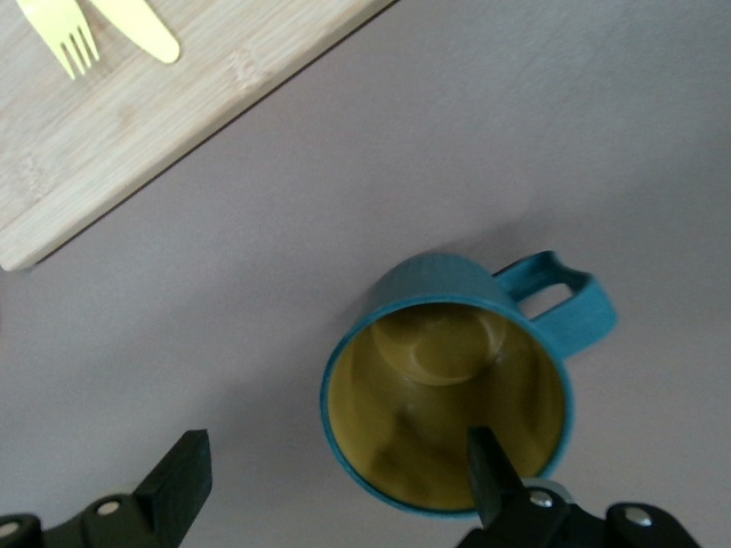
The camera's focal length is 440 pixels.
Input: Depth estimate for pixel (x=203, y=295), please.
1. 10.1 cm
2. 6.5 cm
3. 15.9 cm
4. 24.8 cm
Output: 4. 24.8 cm
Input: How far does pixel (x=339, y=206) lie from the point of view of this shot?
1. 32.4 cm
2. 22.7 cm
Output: 2. 22.7 cm
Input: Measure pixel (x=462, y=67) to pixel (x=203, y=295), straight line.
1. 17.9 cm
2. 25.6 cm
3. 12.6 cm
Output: 1. 17.9 cm
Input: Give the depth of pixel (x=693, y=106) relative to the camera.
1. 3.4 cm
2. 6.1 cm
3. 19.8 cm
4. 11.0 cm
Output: 3. 19.8 cm
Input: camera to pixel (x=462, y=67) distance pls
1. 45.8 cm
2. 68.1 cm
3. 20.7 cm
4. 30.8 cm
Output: 3. 20.7 cm
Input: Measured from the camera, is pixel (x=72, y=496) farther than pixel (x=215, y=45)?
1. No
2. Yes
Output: 2. Yes
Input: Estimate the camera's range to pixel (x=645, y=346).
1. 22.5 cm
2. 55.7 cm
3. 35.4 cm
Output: 1. 22.5 cm
